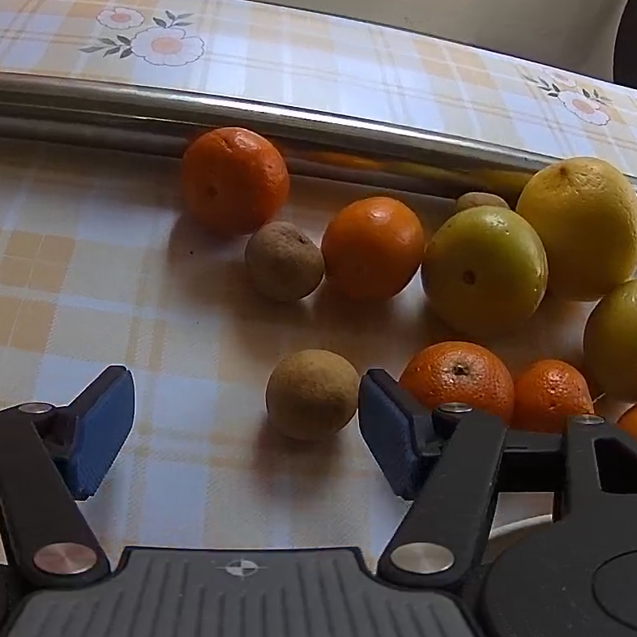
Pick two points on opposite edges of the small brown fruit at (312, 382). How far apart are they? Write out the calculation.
Actual size ~ 2.7 cm
Edge pixels: (312, 349), (312, 442)
Apparent size = 442 - 349 = 93 px
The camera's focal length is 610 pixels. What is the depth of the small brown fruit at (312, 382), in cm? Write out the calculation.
Depth = focal length * actual size / apparent size = 610 * 2.7 / 93 = 17.7 cm
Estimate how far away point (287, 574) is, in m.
0.059
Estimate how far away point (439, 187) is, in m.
0.243
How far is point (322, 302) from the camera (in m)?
0.212
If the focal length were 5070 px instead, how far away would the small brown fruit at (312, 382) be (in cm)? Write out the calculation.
Depth = focal length * actual size / apparent size = 5070 * 2.7 / 93 = 147.2 cm
